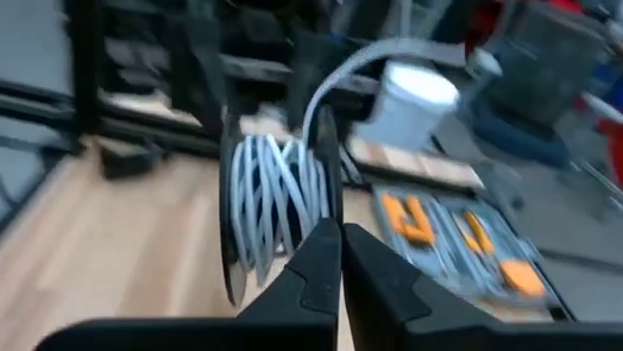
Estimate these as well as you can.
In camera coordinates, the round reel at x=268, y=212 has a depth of 0.122 m.
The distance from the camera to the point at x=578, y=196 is 2.845 m.
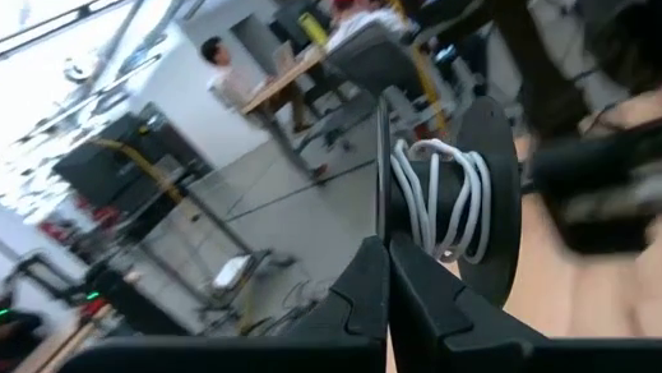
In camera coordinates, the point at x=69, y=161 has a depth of 2.424 m.
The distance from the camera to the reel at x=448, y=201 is 0.137 m.
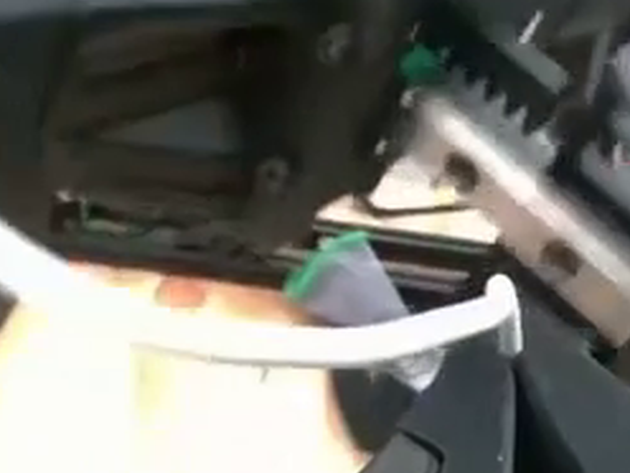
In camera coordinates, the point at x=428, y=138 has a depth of 0.130 m.
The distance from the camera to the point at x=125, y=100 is 0.116 m.
